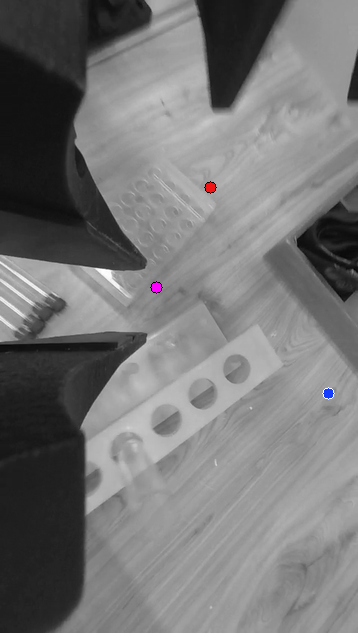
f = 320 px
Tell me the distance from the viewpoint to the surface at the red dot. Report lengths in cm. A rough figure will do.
roughly 36 cm

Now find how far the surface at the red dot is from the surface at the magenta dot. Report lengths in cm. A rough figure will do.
roughly 13 cm

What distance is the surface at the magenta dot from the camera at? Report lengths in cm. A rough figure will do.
roughly 33 cm

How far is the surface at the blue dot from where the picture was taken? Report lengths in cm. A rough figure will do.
roughly 36 cm

